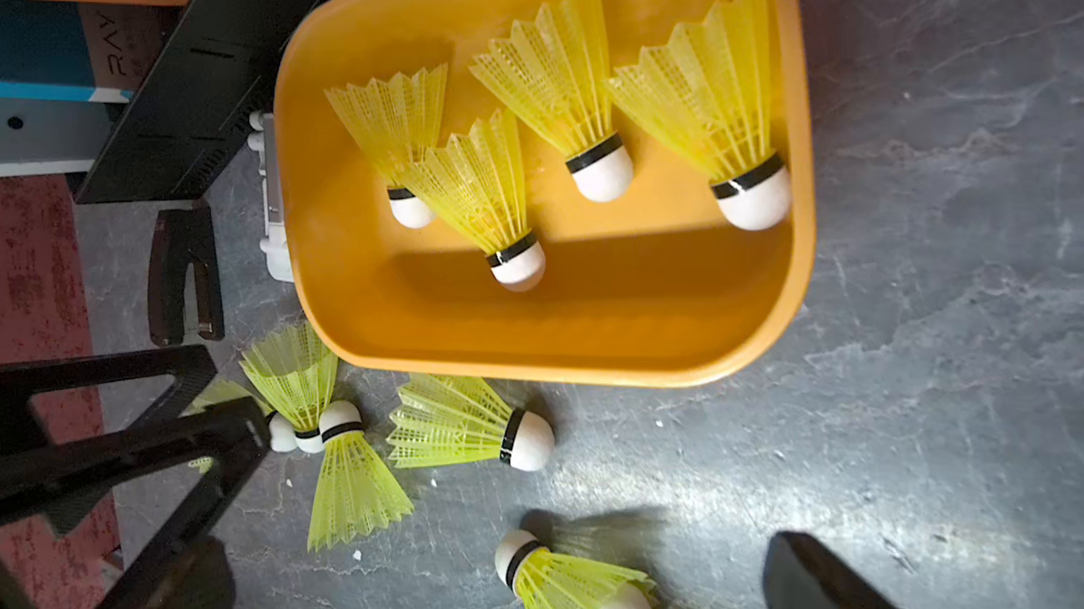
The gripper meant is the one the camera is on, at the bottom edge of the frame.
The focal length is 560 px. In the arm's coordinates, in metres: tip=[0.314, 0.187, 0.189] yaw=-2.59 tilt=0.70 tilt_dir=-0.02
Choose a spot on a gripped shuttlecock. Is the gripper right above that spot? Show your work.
Gripped shuttlecock: pixel (698, 89)
Spot straight below the gripper: (694, 386)
Offset right in the image ~ -0.006 m
Offset up in the image ~ 0.091 m
Image right, in the arm's axes = (cos(yaw), sin(yaw)) = (cos(-2.59), sin(-2.59)) = (-0.852, -0.524)
Image up, in the arm's axes = (-sin(yaw), cos(yaw)) = (0.524, -0.852)
Move = offset right * image right + offset up * image up = -0.006 * (-0.852, -0.524) + 0.091 * (0.524, -0.852) = (0.053, -0.074) m
Goal = tip + move = (0.314, 0.187) + (0.053, -0.074) = (0.367, 0.113) m
Length of the move = sqrt(0.053**2 + (-0.074)**2) = 0.091 m
Lined up (within 0.02 m)? 0.091 >= 0.02, so no
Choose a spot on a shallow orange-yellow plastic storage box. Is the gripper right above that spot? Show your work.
Shallow orange-yellow plastic storage box: pixel (669, 294)
Spot straight below the gripper: (694, 386)
Offset right in the image ~ -0.030 m
Offset up in the image ~ 0.016 m
Image right, in the arm's axes = (cos(yaw), sin(yaw)) = (cos(-2.59), sin(-2.59)) = (-0.852, -0.524)
Image up, in the arm's axes = (-sin(yaw), cos(yaw)) = (0.524, -0.852)
Move = offset right * image right + offset up * image up = -0.030 * (-0.852, -0.524) + 0.016 * (0.524, -0.852) = (0.034, 0.002) m
Goal = tip + move = (0.314, 0.187) + (0.034, 0.002) = (0.348, 0.189) m
Length of the move = sqrt(0.034**2 + 0.002**2) = 0.034 m
Lined up (within 0.02 m)? 0.034 >= 0.02, so no
